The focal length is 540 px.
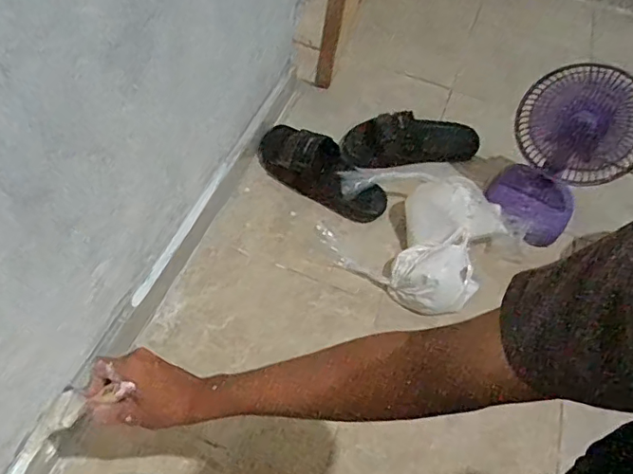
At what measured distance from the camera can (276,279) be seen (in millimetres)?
885

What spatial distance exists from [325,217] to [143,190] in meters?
0.365

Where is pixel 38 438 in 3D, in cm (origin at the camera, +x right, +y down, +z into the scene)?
(-31.9, 23.1, 61.6)

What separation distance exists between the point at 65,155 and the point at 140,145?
13.1 cm

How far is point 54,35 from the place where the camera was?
16.27 inches

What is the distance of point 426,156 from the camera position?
1065 millimetres

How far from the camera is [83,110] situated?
48.0 cm

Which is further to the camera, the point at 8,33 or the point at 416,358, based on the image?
the point at 416,358

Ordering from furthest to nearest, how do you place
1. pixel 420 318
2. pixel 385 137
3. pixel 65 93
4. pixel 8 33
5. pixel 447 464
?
pixel 385 137, pixel 420 318, pixel 447 464, pixel 65 93, pixel 8 33

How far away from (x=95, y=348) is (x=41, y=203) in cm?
26.7

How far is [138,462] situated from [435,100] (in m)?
0.925

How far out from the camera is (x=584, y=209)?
116.3 cm

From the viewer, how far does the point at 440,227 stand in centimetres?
94.2

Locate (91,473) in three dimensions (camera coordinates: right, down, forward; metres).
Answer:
(-0.282, 0.297, 0.677)

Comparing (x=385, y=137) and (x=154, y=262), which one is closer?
(x=154, y=262)

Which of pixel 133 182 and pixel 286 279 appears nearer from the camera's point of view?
pixel 133 182

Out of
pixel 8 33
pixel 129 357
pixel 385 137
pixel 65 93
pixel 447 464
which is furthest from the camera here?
pixel 385 137

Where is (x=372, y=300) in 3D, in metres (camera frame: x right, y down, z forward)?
(0.090, 0.103, 0.882)

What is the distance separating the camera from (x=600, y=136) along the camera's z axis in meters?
0.885

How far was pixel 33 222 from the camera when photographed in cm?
47.5

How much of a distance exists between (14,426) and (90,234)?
0.222 meters

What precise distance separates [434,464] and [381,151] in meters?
0.554

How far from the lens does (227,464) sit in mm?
700
